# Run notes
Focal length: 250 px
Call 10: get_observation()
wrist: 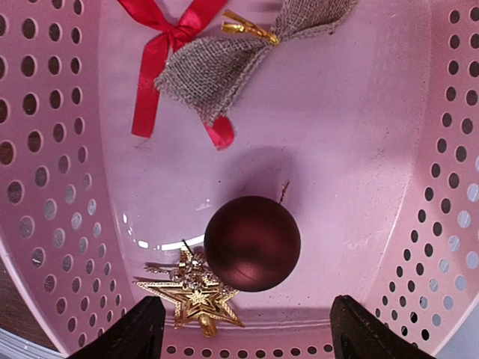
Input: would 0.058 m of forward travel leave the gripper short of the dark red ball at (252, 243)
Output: nope
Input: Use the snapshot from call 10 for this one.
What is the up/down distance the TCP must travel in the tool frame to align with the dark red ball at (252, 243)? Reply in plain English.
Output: Around 0.018 m up, I think.
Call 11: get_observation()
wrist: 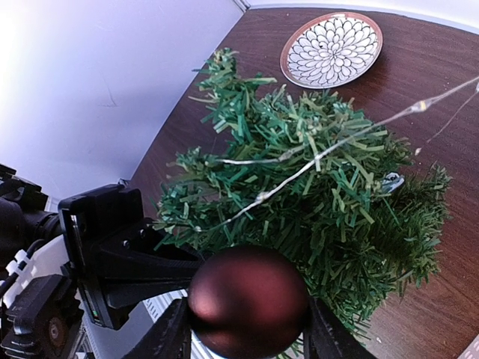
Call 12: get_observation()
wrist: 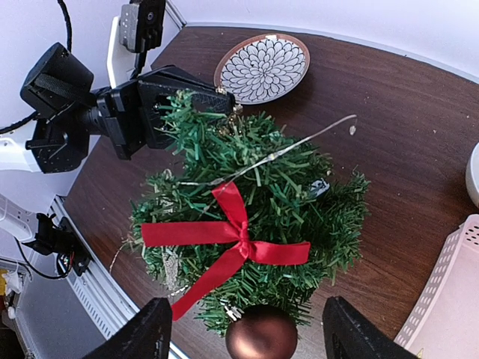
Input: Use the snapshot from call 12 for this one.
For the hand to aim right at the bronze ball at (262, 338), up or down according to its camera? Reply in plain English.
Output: Should be down.
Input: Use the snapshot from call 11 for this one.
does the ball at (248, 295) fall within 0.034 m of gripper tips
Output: yep
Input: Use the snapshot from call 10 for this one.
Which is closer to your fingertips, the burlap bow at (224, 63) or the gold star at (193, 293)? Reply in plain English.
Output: The gold star sits closer.
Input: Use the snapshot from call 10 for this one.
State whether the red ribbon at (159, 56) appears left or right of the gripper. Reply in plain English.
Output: Going by the photo, left.
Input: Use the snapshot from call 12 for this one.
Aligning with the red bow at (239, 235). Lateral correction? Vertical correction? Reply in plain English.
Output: Translate 0.004 m left and 0.000 m up.
